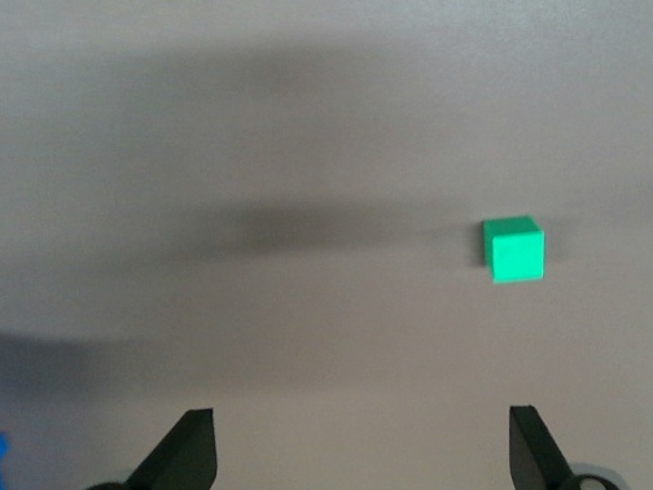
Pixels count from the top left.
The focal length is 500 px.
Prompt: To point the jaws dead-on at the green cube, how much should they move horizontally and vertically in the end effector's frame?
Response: The gripper is lined up with the green cube once it moves 3.7 inches to the right and 1.0 inches up.

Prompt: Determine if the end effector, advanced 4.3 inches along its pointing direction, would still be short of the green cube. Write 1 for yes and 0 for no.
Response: 1

